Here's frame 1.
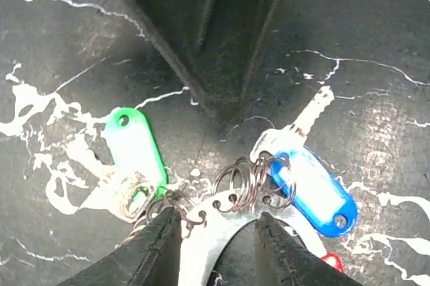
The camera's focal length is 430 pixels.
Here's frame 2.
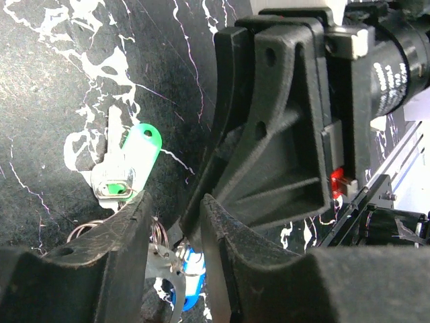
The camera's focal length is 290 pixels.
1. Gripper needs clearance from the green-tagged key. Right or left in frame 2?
right
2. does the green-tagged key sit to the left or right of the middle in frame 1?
left
